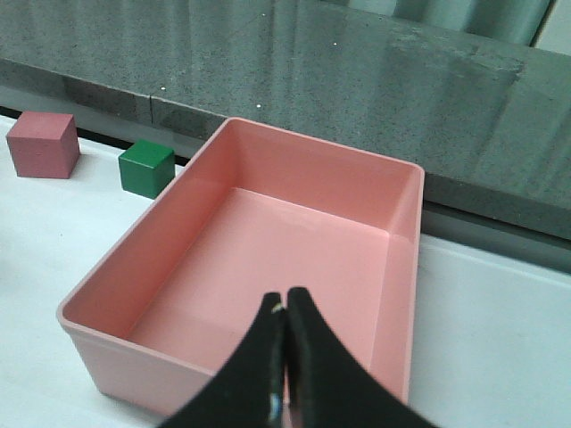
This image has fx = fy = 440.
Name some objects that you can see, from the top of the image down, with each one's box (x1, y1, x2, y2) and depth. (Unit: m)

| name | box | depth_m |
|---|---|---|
| red cube | [6, 111, 80, 178] | 0.525 |
| pink plastic bin | [58, 119, 424, 415] | 0.555 |
| green cube | [119, 139, 175, 199] | 0.524 |

